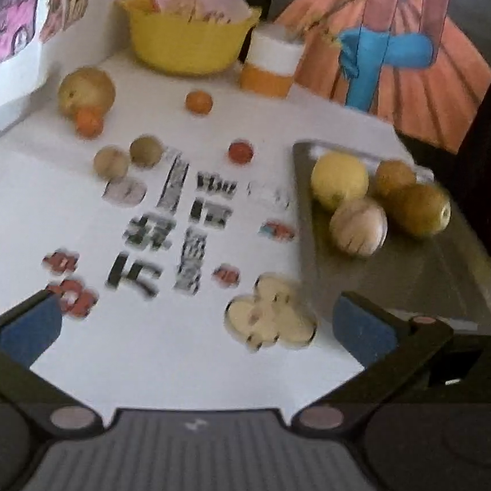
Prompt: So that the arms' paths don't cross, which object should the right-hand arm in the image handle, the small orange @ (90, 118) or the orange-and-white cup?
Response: the orange-and-white cup

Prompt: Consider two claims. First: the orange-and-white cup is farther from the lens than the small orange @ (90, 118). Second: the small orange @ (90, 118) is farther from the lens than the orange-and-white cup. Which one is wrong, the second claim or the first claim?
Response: the second claim

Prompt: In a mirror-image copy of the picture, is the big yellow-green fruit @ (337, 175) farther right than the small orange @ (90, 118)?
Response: no

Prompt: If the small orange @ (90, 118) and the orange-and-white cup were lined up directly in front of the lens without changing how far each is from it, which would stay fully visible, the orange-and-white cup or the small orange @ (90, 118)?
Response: the small orange

